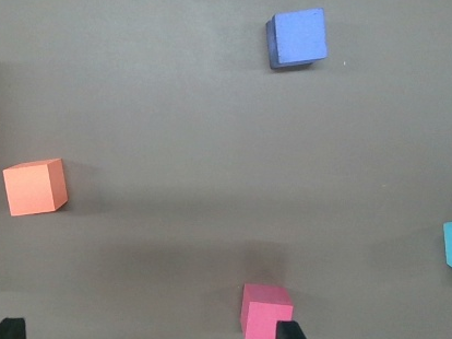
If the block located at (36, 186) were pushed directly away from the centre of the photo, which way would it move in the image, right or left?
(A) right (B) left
B
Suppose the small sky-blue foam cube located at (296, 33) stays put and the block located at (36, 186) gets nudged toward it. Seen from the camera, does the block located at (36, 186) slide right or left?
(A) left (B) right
B
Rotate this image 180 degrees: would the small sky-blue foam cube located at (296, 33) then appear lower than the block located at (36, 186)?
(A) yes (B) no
A
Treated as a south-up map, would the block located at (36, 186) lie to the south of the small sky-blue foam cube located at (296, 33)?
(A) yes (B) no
B
